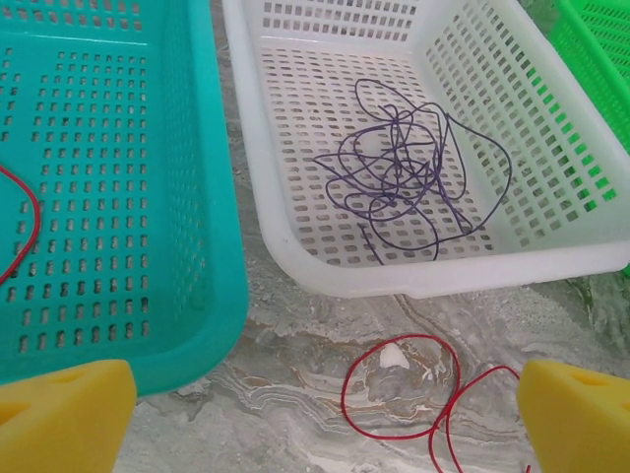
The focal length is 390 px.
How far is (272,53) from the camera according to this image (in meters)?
0.38

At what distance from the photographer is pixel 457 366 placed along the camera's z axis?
0.897 feet

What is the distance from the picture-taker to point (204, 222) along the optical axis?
0.17 metres

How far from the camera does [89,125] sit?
29.1 centimetres

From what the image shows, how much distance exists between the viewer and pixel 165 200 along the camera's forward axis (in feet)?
0.90

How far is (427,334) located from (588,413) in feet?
0.71

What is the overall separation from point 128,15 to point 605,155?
15.40 inches

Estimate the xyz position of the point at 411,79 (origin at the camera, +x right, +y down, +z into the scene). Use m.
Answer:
(0.101, -0.173, 0.421)

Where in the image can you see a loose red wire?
[399, 384]

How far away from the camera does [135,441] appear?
207 mm

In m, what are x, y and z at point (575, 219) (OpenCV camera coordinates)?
(0.191, -0.013, 0.286)

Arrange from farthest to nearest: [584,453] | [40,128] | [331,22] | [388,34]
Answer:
[388,34] → [331,22] → [40,128] → [584,453]

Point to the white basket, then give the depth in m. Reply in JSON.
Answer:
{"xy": [285, 246], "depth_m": 0.166}

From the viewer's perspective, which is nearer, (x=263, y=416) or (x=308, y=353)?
(x=263, y=416)

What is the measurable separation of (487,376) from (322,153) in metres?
0.22

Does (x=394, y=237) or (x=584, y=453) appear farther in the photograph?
(x=394, y=237)

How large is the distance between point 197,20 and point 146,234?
0.454 feet

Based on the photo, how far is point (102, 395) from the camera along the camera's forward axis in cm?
8.2

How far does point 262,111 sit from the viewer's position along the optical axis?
20.6 centimetres
